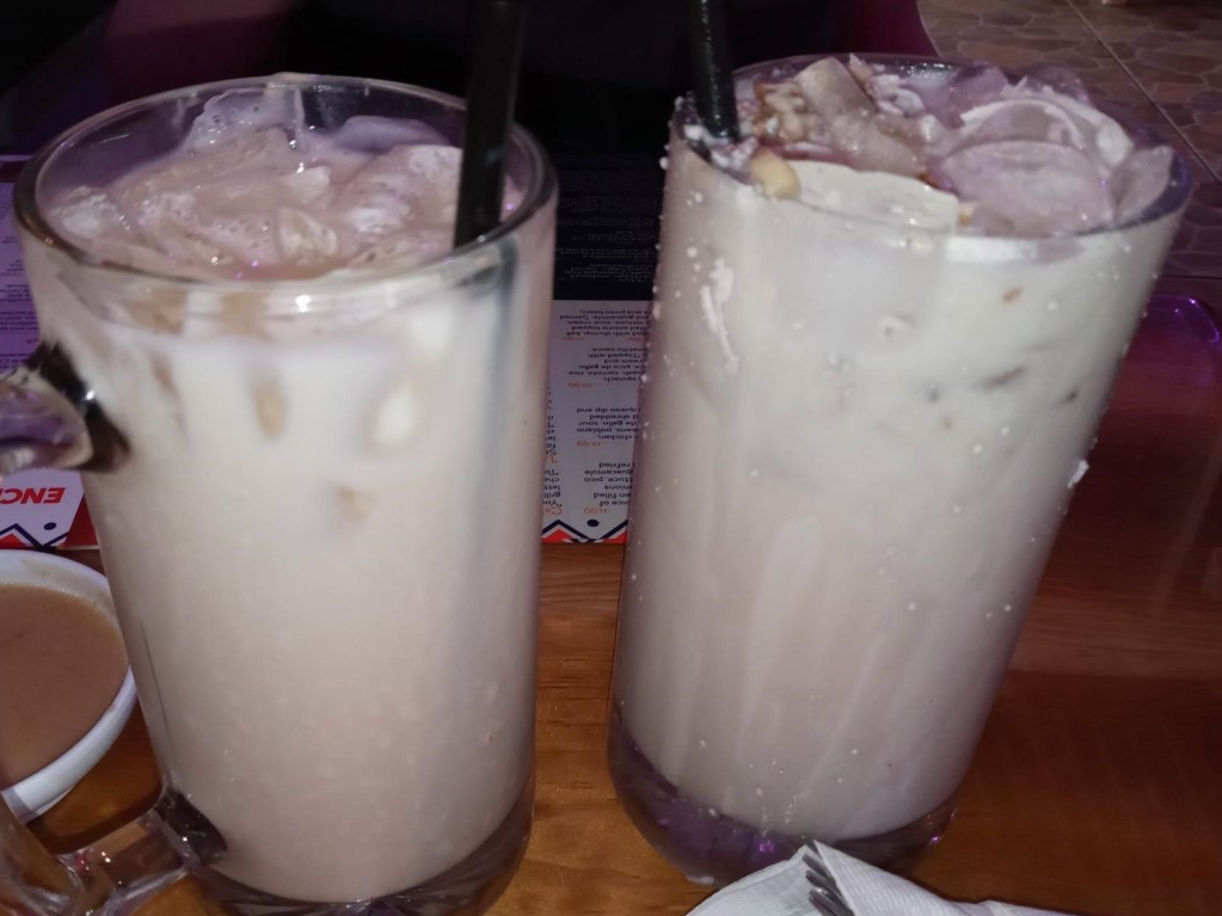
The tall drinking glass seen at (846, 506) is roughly 3 in across.
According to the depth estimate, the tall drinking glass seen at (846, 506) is 11 in from the camera.
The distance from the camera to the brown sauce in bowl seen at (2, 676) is 14 in.
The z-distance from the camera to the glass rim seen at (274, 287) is 10 in.
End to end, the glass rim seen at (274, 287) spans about 3 in.
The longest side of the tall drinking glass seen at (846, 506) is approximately 6 in.
